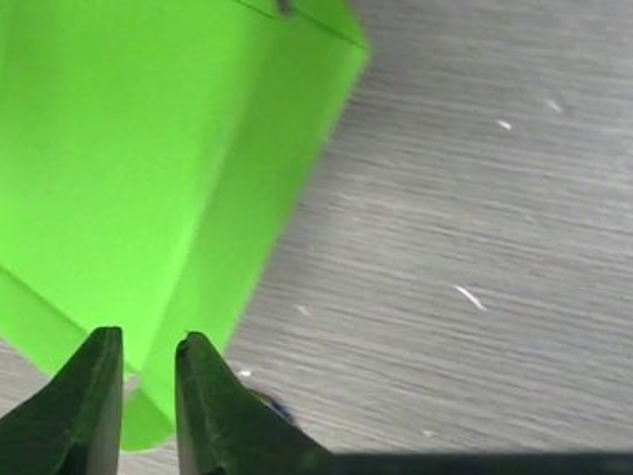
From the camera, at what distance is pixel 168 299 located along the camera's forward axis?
224 millimetres

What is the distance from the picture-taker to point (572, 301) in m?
0.21

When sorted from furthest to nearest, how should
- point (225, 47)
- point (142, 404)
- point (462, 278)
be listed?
point (142, 404), point (462, 278), point (225, 47)

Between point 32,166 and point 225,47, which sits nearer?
point 225,47

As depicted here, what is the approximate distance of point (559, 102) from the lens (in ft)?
0.63

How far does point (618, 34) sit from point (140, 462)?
0.21 meters

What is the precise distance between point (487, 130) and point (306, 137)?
46 millimetres

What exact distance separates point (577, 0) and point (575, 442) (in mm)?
127

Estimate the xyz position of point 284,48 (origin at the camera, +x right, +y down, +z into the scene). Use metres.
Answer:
(-0.009, -0.048, 0.188)

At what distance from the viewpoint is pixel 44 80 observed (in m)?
0.20

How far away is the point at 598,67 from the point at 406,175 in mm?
51

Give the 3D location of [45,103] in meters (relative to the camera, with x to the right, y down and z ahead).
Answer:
(-0.082, -0.041, 0.208)

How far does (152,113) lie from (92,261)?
0.06 m

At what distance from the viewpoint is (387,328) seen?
227 mm

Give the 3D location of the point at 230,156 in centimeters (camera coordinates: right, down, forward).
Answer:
(-2.5, -2.3, 20.3)

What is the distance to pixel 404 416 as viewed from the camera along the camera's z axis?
0.24 metres

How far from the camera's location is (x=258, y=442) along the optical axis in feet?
0.28

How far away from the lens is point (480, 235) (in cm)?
21.0

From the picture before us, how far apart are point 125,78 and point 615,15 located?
12.2 centimetres

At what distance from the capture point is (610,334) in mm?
216

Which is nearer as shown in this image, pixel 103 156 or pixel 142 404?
pixel 103 156

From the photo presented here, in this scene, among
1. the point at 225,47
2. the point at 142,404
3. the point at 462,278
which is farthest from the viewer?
the point at 142,404

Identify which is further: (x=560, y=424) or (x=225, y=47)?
(x=560, y=424)
